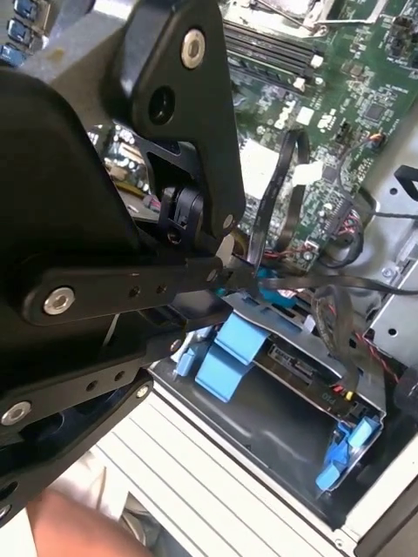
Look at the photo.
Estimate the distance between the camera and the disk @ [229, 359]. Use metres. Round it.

approx. 0.22 m

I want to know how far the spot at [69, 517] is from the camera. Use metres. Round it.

approx. 0.58 m

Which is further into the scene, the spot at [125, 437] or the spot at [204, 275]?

the spot at [125, 437]

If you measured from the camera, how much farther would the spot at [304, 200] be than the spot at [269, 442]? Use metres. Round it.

approx. 0.09 m

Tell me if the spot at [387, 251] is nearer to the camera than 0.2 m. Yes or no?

no

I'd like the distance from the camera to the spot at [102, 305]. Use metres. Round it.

approx. 0.07 m

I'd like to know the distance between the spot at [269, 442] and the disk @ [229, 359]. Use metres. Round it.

approx. 0.06 m

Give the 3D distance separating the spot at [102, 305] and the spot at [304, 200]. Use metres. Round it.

approx. 0.27 m

